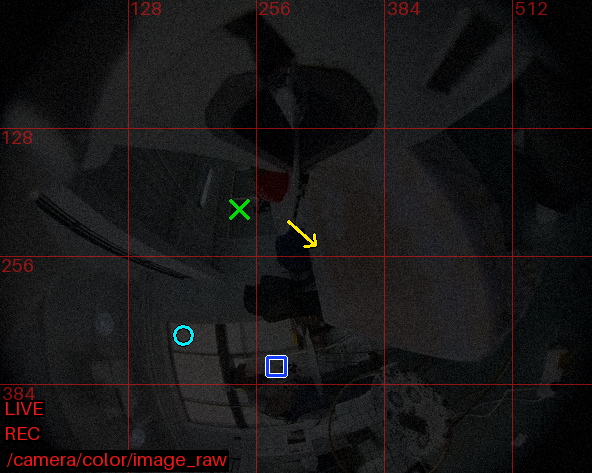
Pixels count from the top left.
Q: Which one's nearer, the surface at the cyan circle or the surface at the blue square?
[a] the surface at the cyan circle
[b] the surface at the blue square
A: b
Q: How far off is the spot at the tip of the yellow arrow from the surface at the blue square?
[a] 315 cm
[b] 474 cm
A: a
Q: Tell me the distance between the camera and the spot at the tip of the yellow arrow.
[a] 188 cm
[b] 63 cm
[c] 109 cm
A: b
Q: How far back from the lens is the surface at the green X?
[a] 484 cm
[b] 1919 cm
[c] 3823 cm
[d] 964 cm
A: a
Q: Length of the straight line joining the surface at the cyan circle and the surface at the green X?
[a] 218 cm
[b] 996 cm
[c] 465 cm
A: c
